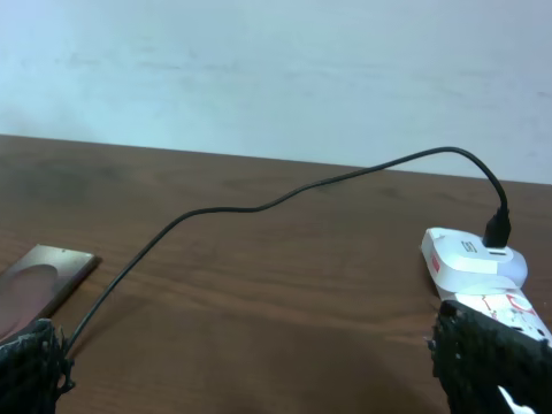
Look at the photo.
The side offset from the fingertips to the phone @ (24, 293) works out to nineteen centimetres left.
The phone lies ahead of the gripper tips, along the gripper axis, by nineteen centimetres.
